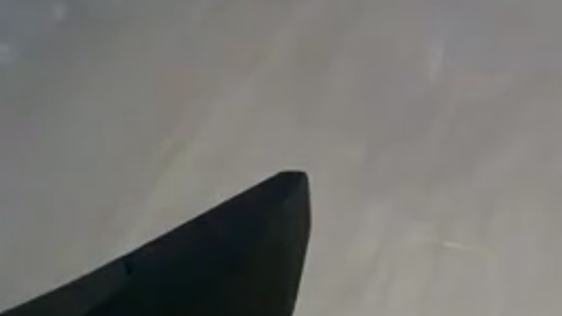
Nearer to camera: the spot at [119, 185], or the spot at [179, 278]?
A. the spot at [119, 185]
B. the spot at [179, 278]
B.
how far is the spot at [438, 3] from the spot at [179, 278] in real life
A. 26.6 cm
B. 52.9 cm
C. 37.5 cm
A.
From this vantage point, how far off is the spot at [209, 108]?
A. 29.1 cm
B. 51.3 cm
A.
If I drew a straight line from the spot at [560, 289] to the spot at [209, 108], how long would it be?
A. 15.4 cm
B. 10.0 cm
A.
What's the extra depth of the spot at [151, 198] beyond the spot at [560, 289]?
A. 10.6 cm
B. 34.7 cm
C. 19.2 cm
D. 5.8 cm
D.
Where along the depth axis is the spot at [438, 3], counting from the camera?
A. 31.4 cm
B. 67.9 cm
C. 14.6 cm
A.
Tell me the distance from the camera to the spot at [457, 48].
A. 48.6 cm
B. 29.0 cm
B.
